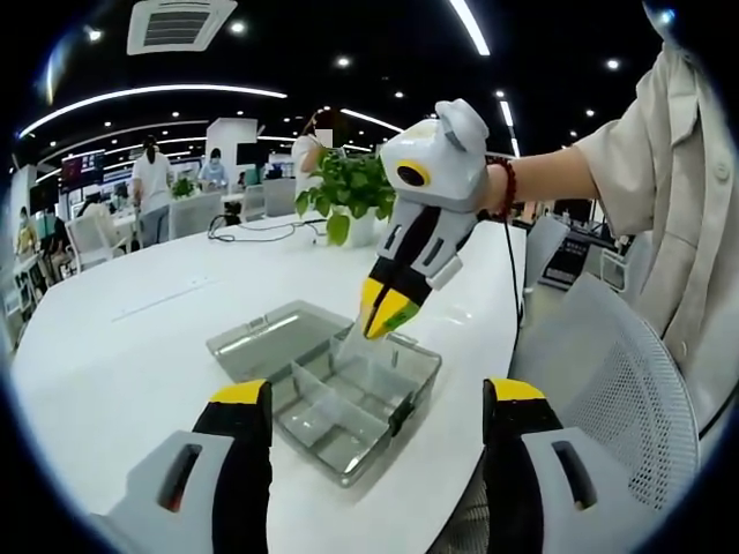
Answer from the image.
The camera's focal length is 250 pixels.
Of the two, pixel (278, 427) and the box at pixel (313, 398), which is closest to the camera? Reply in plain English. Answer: The nearer one is pixel (278, 427).
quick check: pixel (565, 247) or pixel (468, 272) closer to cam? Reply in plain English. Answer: Pixel (468, 272), by the look of it.
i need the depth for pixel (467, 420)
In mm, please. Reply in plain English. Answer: About 211mm from the camera.
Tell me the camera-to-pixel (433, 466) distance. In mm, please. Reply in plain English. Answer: 163mm.
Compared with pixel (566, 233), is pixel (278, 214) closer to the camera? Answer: no
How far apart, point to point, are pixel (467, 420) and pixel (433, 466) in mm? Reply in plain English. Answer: Around 68mm.
